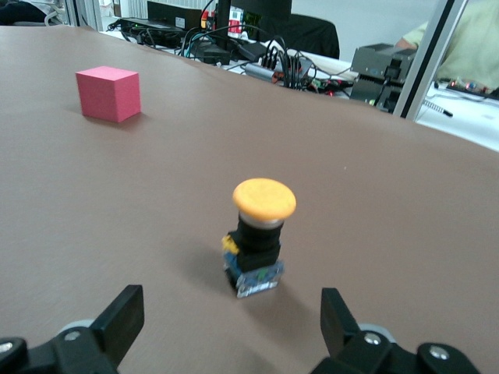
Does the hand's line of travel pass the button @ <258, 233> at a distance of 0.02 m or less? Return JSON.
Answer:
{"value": false}
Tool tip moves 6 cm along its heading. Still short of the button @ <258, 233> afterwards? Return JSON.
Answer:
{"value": false}
